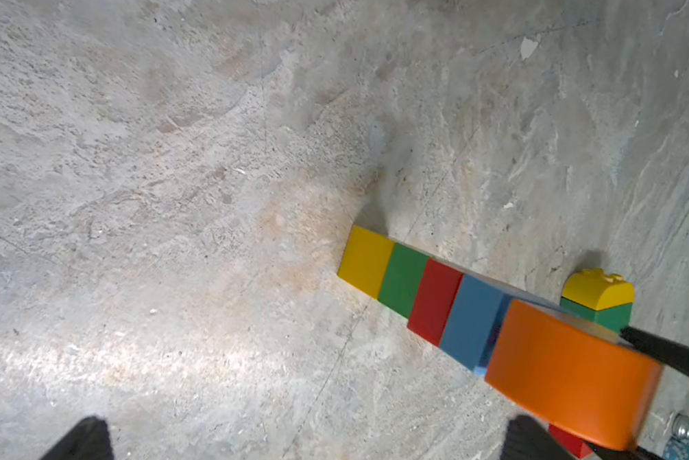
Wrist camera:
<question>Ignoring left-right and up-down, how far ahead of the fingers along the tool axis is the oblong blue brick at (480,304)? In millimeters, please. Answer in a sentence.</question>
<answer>Projected onto the approach axis, the distance from the fingertips to the oblong blue brick at (480,304) comes to 80 millimeters.</answer>
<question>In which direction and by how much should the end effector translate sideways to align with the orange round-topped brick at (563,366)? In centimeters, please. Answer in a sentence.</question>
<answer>Measured left/right from the fingertips, the orange round-topped brick at (563,366) sits 8.9 centimeters right.</answer>
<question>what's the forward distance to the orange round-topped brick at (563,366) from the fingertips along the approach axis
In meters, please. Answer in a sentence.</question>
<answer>Moving straight along its axis, the tool tip reaches the level of the orange round-topped brick at (563,366) after 0.052 meters.</answer>
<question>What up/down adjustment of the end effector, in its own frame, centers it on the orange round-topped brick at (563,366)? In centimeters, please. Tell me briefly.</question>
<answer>Shift 4.0 centimeters down.</answer>
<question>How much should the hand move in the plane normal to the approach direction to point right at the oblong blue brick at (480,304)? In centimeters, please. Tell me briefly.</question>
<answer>Move 7.0 centimeters right and 4.0 centimeters down.</answer>
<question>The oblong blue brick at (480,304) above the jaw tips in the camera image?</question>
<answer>Yes.</answer>
